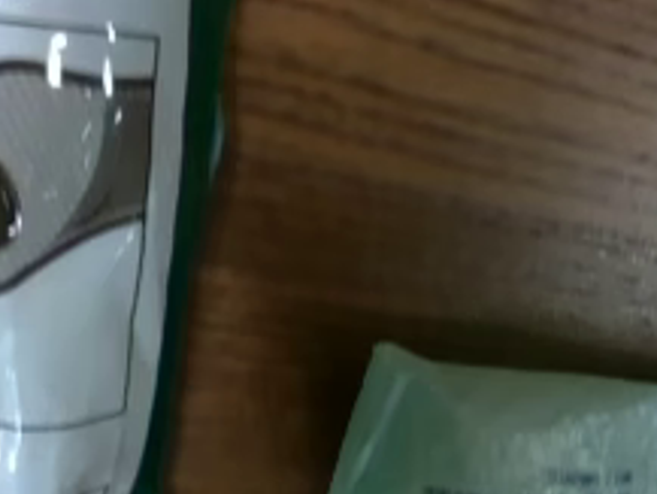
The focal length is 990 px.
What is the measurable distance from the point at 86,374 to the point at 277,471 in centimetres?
3.6

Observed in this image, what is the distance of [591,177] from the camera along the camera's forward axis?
130 mm

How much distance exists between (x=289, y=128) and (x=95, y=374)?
0.118 ft

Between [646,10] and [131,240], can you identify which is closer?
[131,240]

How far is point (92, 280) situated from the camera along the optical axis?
3.80 inches

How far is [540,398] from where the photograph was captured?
11.6 centimetres

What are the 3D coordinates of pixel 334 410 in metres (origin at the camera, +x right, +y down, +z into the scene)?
(0.001, 0.021, 0.126)

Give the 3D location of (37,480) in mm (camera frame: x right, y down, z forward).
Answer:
(-30, 24, 98)

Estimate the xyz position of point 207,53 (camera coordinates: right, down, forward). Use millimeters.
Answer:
(-13, -20, 105)

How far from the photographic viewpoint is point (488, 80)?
0.121 metres

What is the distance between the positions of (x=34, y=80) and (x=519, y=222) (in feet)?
0.212

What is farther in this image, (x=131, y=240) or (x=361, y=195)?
(x=361, y=195)

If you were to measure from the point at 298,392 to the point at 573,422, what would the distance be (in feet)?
0.109

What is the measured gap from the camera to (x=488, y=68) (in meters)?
0.121

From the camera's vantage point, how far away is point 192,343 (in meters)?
0.117

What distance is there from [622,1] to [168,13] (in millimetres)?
59

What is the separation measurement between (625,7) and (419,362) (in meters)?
0.050

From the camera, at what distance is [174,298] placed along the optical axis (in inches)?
4.32

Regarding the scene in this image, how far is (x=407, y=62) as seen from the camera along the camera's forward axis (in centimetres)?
11.7

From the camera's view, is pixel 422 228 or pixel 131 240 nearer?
pixel 131 240

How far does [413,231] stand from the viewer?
4.85 inches
